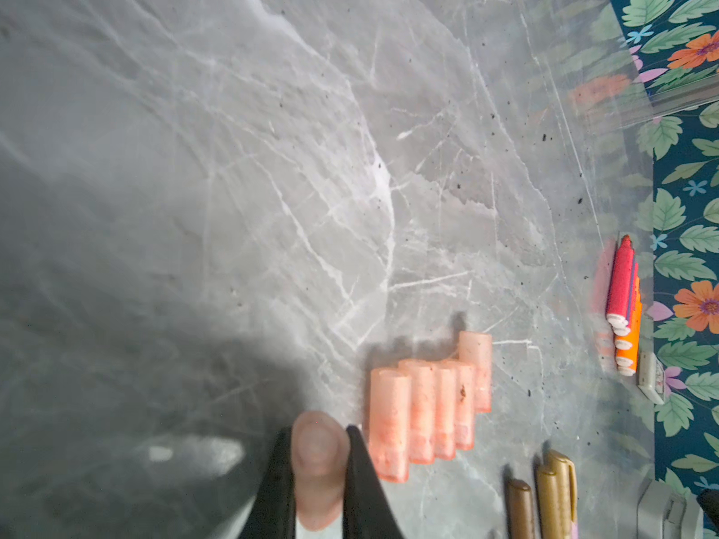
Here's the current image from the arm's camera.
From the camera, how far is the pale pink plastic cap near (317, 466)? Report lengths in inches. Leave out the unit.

3.0

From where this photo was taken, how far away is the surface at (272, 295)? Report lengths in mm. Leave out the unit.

92

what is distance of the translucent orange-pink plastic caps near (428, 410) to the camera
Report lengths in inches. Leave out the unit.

4.9

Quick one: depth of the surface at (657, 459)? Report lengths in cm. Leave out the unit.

65.6

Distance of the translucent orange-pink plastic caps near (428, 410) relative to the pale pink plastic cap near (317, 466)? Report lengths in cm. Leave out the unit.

6.1

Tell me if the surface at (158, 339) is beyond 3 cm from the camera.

Yes

